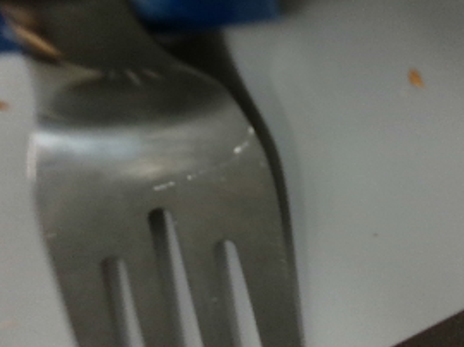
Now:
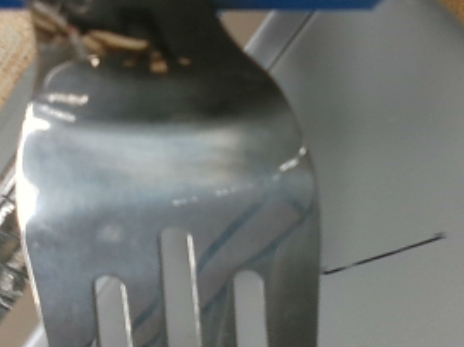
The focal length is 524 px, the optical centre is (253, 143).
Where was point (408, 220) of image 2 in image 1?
out of view
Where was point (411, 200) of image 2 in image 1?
out of view
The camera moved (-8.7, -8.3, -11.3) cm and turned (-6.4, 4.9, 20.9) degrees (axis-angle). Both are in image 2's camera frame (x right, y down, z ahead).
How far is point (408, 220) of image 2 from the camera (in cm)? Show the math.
In image 1: out of view, so can't triangulate
Depth by eye ≈ 18.2 cm
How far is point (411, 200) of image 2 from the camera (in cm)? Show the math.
In image 1: out of view, so can't triangulate
Depth by eye ≈ 17.9 cm
